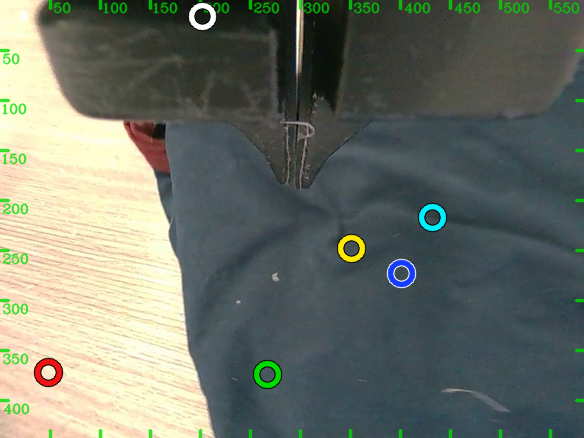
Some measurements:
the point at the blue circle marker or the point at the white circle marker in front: The point at the white circle marker.
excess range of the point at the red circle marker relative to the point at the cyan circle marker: 4 cm.
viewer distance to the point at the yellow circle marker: 19 cm.
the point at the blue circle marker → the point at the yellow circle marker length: 3 cm.
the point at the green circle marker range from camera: 18 cm.
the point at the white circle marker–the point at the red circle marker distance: 27 cm.
